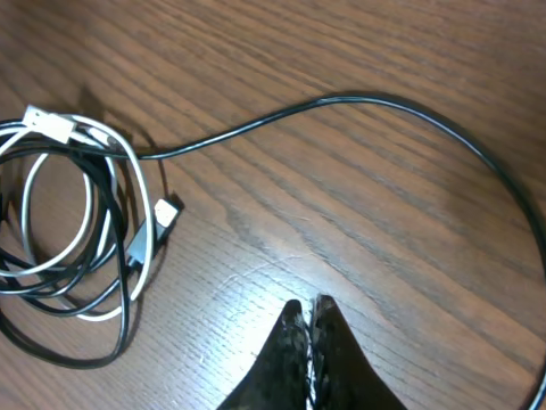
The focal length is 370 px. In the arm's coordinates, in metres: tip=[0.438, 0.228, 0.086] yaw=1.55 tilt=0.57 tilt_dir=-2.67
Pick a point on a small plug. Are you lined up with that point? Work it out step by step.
Small plug: at (165, 210)
Where the gripper would land: (354, 286)
Gap right in the image ≈ -0.107 m
Gap up in the image ≈ 0.038 m
Image right, in the arm's axes = (cos(yaw), sin(yaw)) = (cos(1.55), sin(1.55)) = (0.021, 1.000)
Image up, in the arm's axes = (-sin(yaw), cos(yaw)) = (-1.000, 0.021)
Move = gap right × image right + gap up × image up = -0.107 × (0.021, 1.000) + 0.038 × (-1.000, 0.021) = (-0.040, -0.106) m
Target = tip + move = (0.438, 0.228) + (-0.040, -0.106) = (0.398, 0.122) m
Distance to move = √((-0.040)² + (-0.106)²) = 0.113 m
Lined up (within 0.02 m)? 0.113 ≥ 0.02, so no
